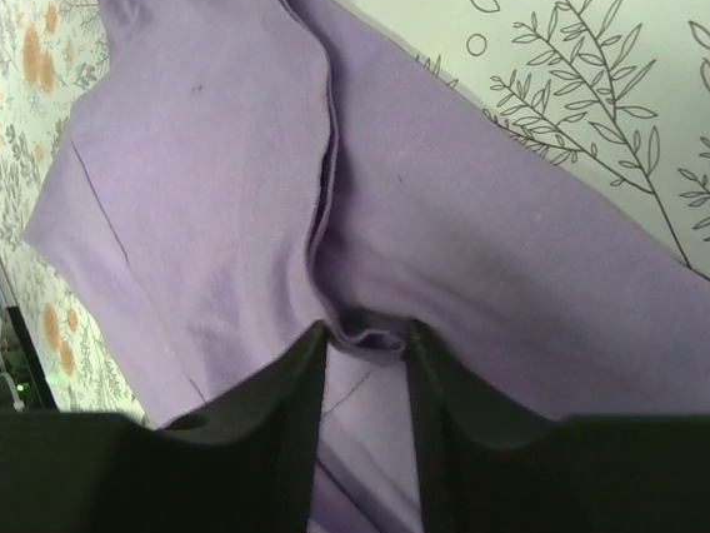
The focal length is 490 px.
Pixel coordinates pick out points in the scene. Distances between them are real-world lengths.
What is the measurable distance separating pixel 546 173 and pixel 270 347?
0.387ft

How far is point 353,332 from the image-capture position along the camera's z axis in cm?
16.1

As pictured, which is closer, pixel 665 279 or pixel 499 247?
pixel 665 279

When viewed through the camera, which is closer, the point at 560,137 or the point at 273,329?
the point at 560,137

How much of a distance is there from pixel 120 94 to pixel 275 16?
0.122 m

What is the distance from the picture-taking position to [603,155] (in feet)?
0.377

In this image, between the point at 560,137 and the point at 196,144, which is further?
the point at 196,144

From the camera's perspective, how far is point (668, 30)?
4.09 inches

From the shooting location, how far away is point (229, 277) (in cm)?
20.4

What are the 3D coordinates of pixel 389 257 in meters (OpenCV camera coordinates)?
(0.011, -0.003, 0.153)

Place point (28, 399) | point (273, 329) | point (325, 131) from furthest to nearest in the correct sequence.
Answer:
point (28, 399) > point (273, 329) > point (325, 131)

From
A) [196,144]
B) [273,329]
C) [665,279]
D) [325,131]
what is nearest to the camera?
[665,279]

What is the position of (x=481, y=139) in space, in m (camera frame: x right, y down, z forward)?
(0.034, -0.034, 0.132)

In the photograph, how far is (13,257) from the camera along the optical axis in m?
0.487

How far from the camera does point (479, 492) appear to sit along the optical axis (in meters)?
0.053

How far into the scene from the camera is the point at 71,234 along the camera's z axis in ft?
1.004

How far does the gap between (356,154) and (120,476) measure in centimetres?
13.2

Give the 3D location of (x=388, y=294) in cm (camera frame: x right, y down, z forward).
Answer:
(1.1, 0.9, 15.7)

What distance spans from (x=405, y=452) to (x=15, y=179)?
1.519 ft

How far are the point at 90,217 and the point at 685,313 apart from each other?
28.4cm

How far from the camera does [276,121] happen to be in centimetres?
17.9

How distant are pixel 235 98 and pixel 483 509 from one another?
0.600ft

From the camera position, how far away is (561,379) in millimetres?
123
